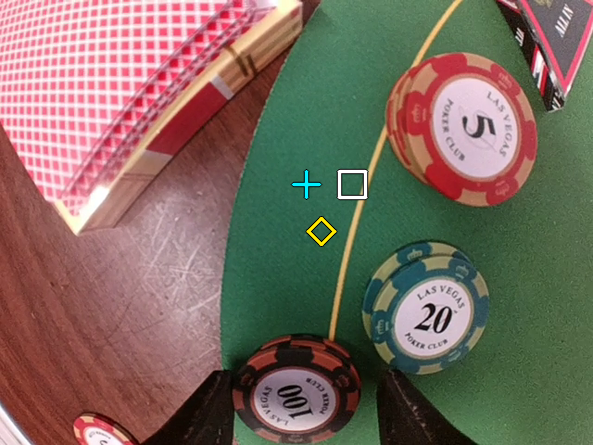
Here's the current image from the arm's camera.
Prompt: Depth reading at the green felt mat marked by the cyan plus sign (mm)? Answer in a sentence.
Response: The distance from the camera to the green felt mat marked by the cyan plus sign is 90 mm.

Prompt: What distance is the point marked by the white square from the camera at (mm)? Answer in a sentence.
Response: The photo places the point marked by the white square at a depth of 90 mm.

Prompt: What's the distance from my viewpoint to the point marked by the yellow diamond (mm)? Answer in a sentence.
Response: The camera is separated from the point marked by the yellow diamond by 91 mm.

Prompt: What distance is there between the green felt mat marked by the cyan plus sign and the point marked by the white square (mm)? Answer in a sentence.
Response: A straight line from the green felt mat marked by the cyan plus sign to the point marked by the white square would be 13 mm long.

